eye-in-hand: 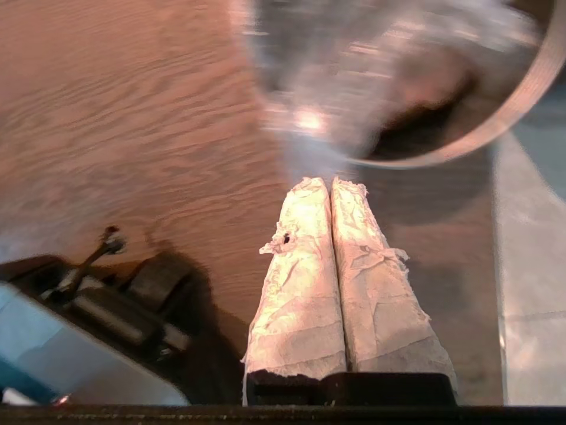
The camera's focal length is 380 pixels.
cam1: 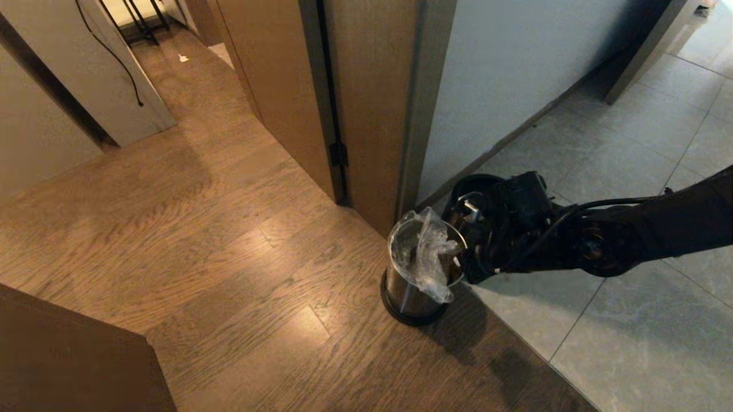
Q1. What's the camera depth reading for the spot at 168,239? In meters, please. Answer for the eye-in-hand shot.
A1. 0.648

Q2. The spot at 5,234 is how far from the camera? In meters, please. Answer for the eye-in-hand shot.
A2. 0.720

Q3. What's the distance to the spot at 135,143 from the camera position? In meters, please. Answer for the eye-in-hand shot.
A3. 0.615

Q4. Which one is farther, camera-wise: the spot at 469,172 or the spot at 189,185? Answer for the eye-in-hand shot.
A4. spot at 189,185

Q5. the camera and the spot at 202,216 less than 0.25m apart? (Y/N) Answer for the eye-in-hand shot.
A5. N

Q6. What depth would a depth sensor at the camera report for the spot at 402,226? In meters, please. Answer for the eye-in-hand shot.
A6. 0.562

